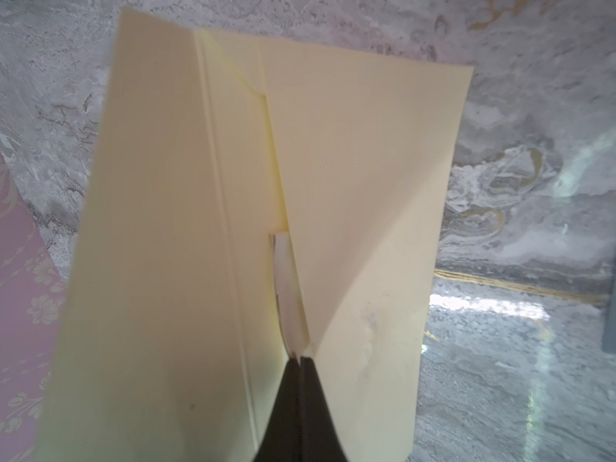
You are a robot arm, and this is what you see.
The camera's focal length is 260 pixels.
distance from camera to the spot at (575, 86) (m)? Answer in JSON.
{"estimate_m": 0.102}
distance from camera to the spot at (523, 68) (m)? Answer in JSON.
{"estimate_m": 0.105}
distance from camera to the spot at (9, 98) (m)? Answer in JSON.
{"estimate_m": 0.293}
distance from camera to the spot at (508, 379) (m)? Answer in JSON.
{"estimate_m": 0.152}
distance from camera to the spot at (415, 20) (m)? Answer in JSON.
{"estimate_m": 0.113}
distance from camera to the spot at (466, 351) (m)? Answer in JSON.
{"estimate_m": 0.157}
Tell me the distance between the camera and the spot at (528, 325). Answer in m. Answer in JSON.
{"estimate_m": 0.138}
